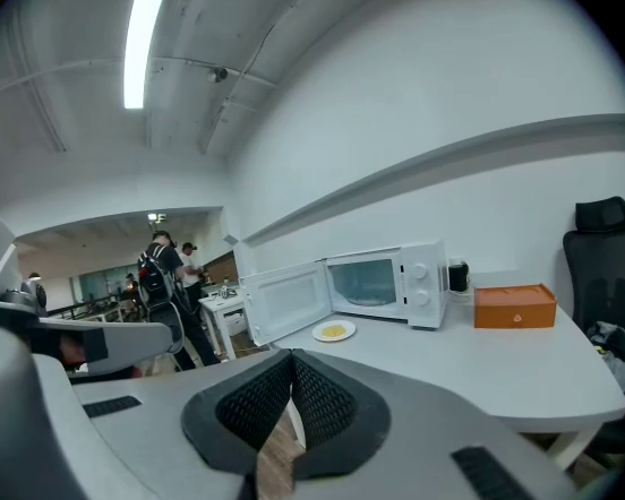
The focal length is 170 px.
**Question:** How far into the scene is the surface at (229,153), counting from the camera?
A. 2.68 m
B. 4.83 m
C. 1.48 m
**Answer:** A

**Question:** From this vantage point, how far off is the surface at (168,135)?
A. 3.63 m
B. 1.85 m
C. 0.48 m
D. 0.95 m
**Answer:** B

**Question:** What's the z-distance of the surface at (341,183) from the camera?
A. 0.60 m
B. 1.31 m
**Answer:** B

